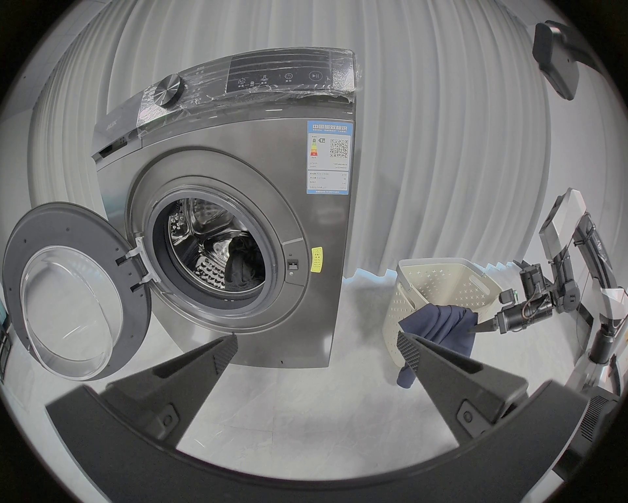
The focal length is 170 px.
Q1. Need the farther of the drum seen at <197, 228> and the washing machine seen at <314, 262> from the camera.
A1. The farther one is the drum.

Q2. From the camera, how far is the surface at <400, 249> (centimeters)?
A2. Depth: 97.1 cm.

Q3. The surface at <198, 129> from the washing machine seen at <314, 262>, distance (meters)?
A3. It's about 0.302 m.

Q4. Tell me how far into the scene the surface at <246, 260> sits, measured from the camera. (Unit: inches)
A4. 20.9 in or so.

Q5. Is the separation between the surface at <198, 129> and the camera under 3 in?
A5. no

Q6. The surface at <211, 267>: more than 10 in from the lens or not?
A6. yes

